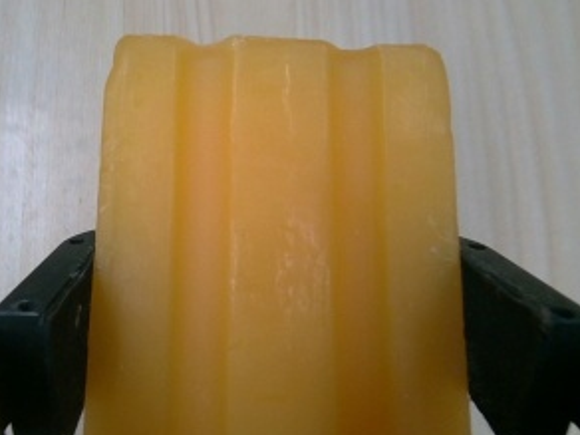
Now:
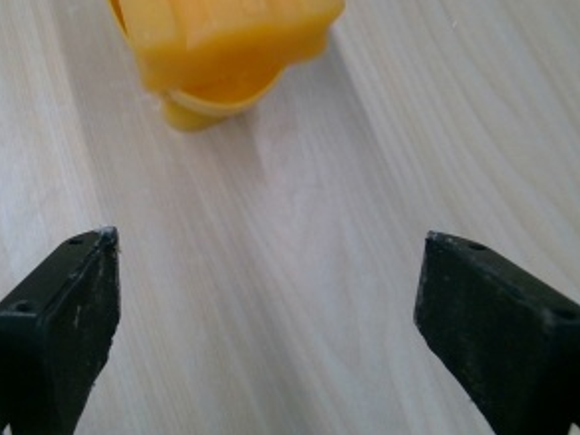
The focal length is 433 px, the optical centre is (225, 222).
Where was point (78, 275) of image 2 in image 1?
on the gripper
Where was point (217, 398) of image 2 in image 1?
out of view
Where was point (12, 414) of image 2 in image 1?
on the gripper
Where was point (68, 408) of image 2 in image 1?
on the gripper
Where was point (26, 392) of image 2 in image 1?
on the gripper
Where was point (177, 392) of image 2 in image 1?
out of view
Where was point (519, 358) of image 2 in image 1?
on the gripper
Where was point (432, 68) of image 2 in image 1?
hidden
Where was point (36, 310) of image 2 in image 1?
on the gripper
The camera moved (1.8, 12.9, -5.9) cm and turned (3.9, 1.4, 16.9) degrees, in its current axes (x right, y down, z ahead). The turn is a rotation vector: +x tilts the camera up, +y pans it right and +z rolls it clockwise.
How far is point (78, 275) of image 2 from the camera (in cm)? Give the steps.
In image 1: it moves with the camera, so can't triangulate
Estimated depth ≈ 7.7 cm
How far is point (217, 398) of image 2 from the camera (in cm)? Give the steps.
In image 1: out of view, so can't triangulate
Estimated depth ≈ 19.3 cm
